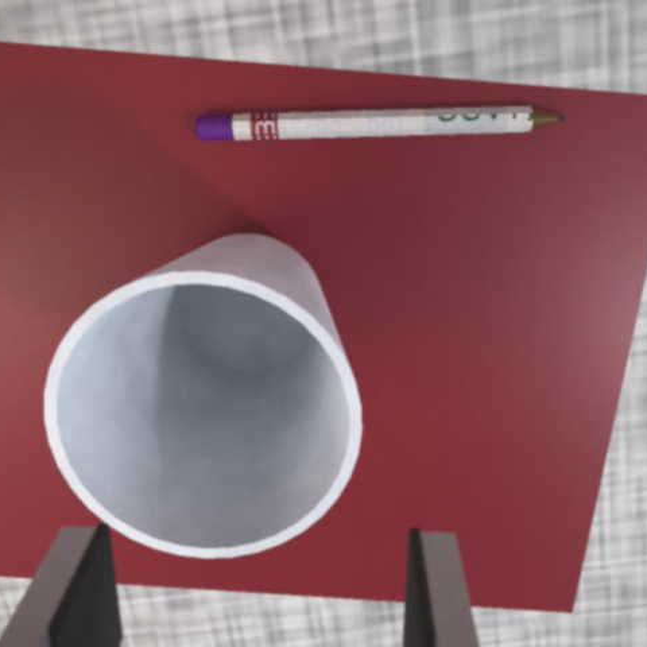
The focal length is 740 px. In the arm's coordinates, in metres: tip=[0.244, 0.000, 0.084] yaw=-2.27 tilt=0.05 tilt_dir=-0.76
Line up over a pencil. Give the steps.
Pencil: pixel (372, 123)
Spot straight below the gripper: (305, 296)
Gap right in the picture ≈ 0.021 m
Gap up in the picture ≈ 0.049 m
Picture right, in the arm's axes = (cos(yaw), sin(yaw)) = (cos(-2.27), sin(-2.27)) = (-0.644, -0.765)
Picture up, in the arm's axes = (-sin(yaw), cos(yaw)) = (0.765, -0.644)
Move = gap right * picture right + gap up * picture up = 0.021 * (-0.644, -0.765) + 0.049 * (0.765, -0.644) = (0.024, -0.048) m
Goal = tip + move = (0.244, 0.000) + (0.024, -0.048) = (0.268, -0.048) m
Length of the move = sqrt(0.024^2 + (-0.048)^2) = 0.054 m
Lined up already (within 0.02 m)? 0.054 >= 0.02, so no
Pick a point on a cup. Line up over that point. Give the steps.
Cup: pixel (208, 402)
Spot straight below the gripper: (305, 296)
Gap right in the picture ≈ -0.036 m
Gap up in the picture ≈ -0.046 m
Picture right, in the arm's axes = (cos(yaw), sin(yaw)) = (cos(-2.27), sin(-2.27)) = (-0.644, -0.765)
Picture up, in the arm's axes = (-sin(yaw), cos(yaw)) = (0.765, -0.644)
Move = gap right * picture right + gap up * picture up = -0.036 * (-0.644, -0.765) + (-0.046) * (0.765, -0.644) = (-0.012, 0.057) m
Goal = tip + move = (0.244, 0.000) + (-0.012, 0.057) = (0.232, 0.057) m
Length of the move = sqrt((-0.012)^2 + 0.057^2) = 0.058 m
Lined up already (within 0.02 m)? 0.058 >= 0.02, so no
